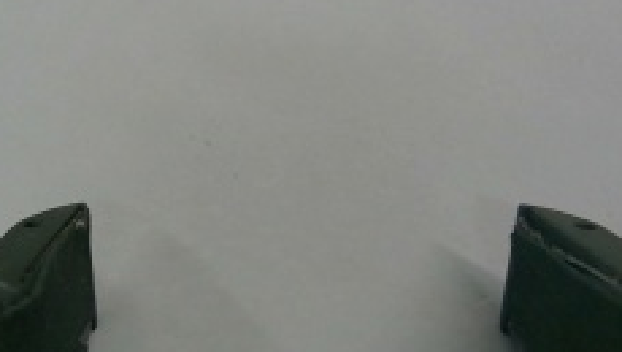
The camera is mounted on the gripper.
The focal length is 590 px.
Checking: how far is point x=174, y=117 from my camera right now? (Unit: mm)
127 mm.
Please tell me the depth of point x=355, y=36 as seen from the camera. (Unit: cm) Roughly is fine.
15 cm.
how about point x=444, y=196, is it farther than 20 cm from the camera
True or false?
False.
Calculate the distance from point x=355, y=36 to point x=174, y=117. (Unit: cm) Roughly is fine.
5 cm.
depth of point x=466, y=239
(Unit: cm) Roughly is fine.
12 cm.
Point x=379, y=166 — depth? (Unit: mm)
127 mm.
